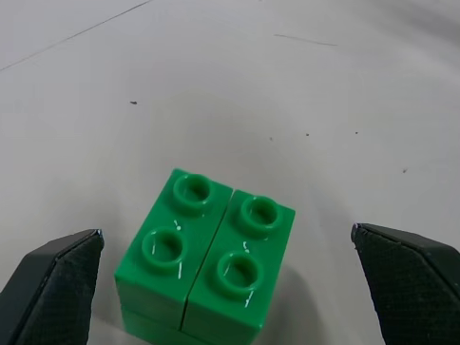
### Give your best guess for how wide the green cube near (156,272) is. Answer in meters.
0.016

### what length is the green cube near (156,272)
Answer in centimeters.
3.6

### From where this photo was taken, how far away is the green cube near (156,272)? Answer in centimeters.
7.9

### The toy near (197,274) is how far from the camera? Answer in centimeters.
8.1

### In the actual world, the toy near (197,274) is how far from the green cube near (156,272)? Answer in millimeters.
9

